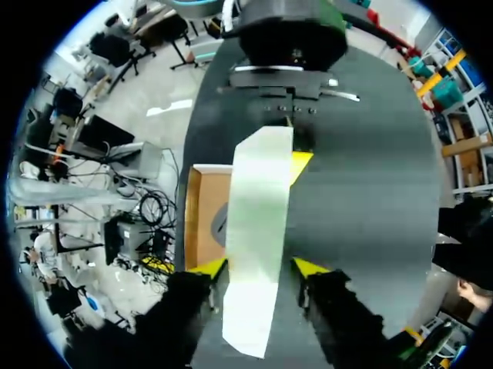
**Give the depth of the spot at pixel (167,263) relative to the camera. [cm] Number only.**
98.0

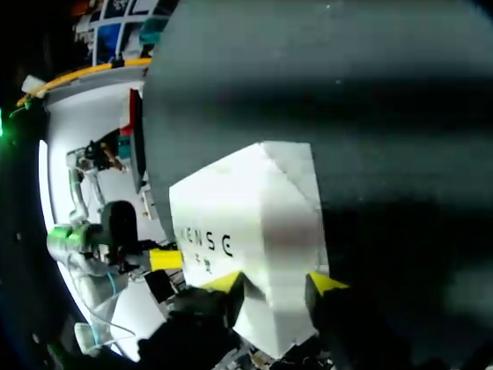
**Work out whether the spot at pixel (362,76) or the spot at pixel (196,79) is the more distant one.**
spot at pixel (196,79)

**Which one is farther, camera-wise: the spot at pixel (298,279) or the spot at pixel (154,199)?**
spot at pixel (154,199)

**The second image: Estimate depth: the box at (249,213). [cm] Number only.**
9.5

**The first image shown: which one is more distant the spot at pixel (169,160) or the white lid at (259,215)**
spot at pixel (169,160)

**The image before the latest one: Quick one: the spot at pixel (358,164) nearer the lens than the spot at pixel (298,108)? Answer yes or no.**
No

